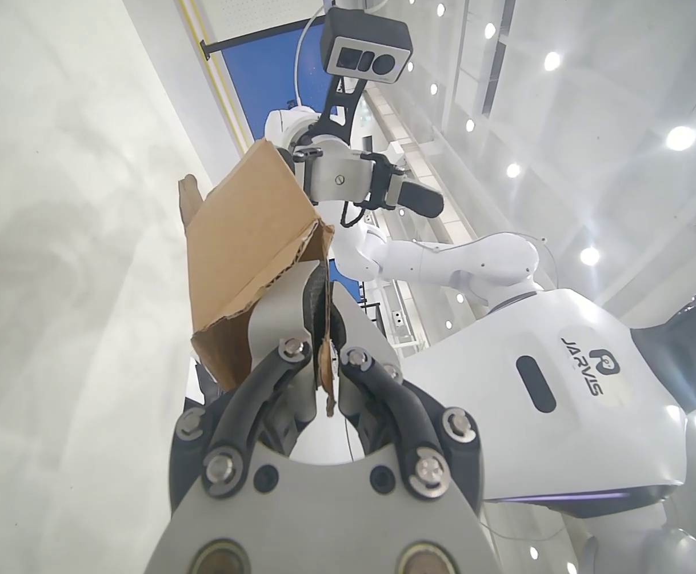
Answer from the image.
Figure out the depth difference between point (544, 127) and the closer point (295, 372)
Measure in m. Round it. Tell me briefly.
Answer: My estimate is 3.8 m.
the depth at point (414, 19), in m? Round it. Tell me briefly.
Answer: That's 5.2 m.
Find how much deeper point (512, 159) is than point (555, 9) in this image. Measure in m. Round it. Tell me briefly.
Answer: Point (512, 159) is farther by 1.3 m.
Find out if point (243, 439) is farther than 0.03 m from the camera
Yes or no?
Answer: Yes
Please compute the straight-line distance between point (544, 127) and point (512, 159). Measure in m. Round it. Tell me briefly.
Answer: Around 0.6 m, point to point.
Give an estimate of the distance between point (555, 9) and point (214, 561). Measure in m. Round it. Tell me briefly.
Answer: That's roughly 5.3 m.
